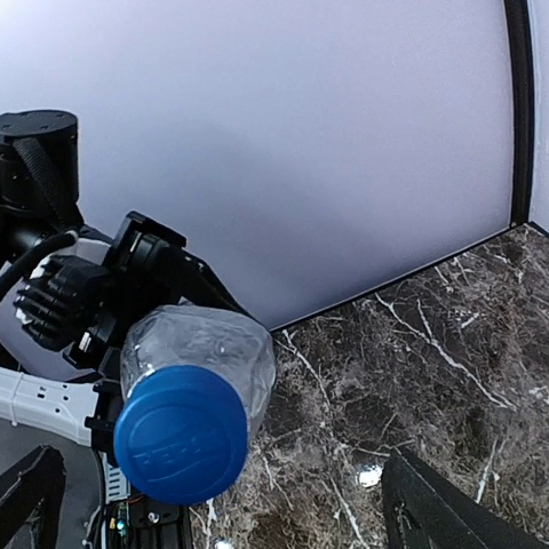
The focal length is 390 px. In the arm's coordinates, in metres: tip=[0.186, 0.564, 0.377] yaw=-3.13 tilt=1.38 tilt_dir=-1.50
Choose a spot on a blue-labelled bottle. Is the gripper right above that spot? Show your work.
Blue-labelled bottle: pixel (203, 423)
Going straight down, the gripper lands at: (223, 474)
Gap right in the picture: about 0.005 m (as if seen from straight overhead; perspective puts the point's pixel left of the landing spot)
Gap up in the picture: about 0.000 m
Picture right, in the arm's axes = (cos(yaw), sin(yaw)) = (cos(-3.13), sin(-3.13)) = (-1.000, -0.012)
Picture up, in the arm's axes = (-sin(yaw), cos(yaw)) = (0.012, -1.000)
Move = gap right * picture right + gap up * picture up = 0.005 * (-1.000, -0.012) + 0.000 * (0.012, -1.000) = (-0.005, 0.000) m
New position = tip + move = (0.186, 0.564) + (-0.005, 0.000) = (0.181, 0.564) m
Length of the move = sqrt((-0.005)^2 + 0.000^2) = 0.005 m
Lined up (within 0.02 m)? 0.005 < 0.02, so yes
